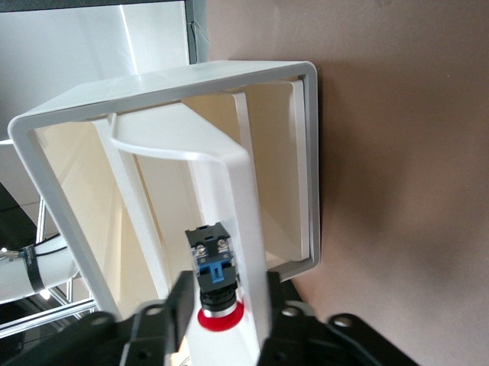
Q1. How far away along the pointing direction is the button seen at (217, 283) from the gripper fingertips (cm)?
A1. 4.4 cm

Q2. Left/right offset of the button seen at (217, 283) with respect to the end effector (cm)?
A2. 1.1 cm to the left

